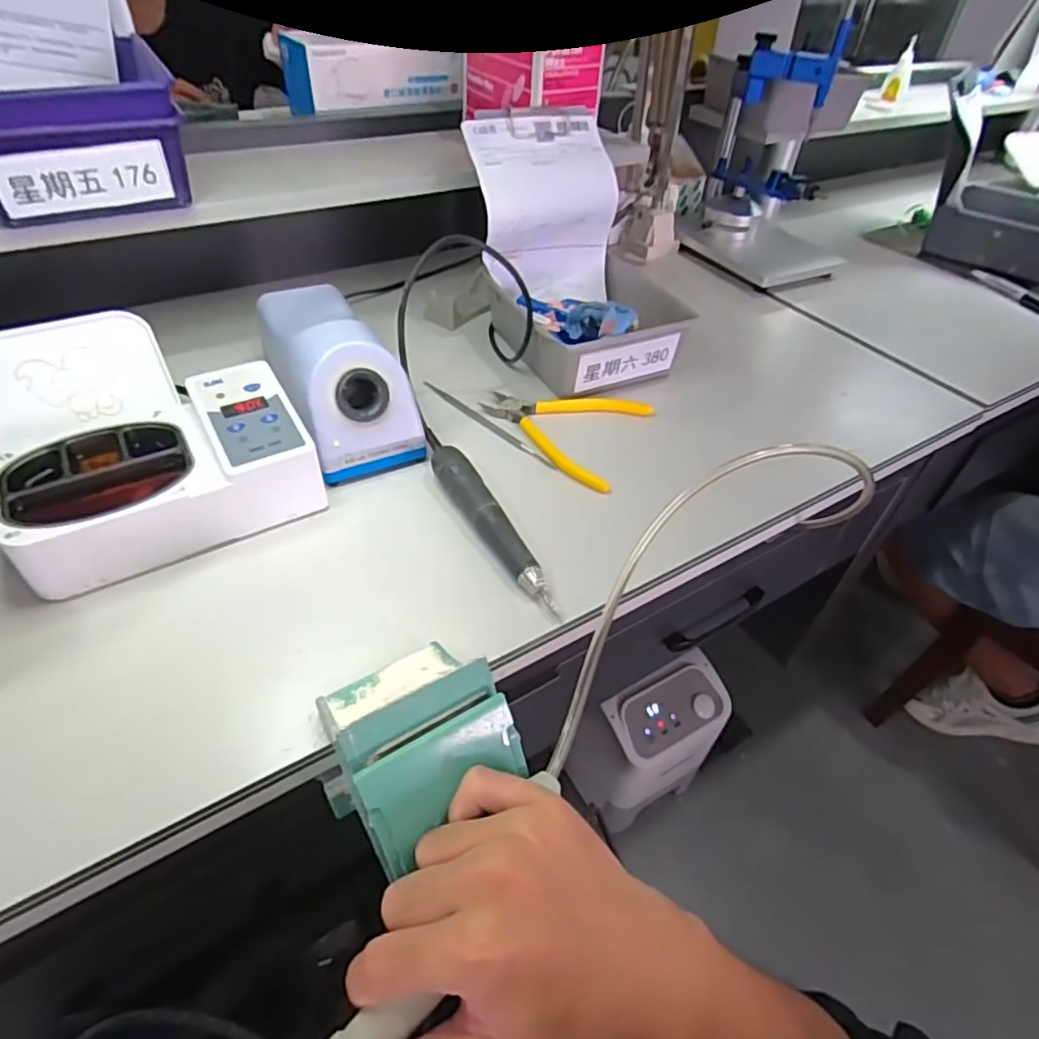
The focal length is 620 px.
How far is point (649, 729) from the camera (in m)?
0.992
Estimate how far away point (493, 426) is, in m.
0.542
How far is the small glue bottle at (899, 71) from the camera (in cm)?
101.5
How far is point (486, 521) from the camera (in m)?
0.426
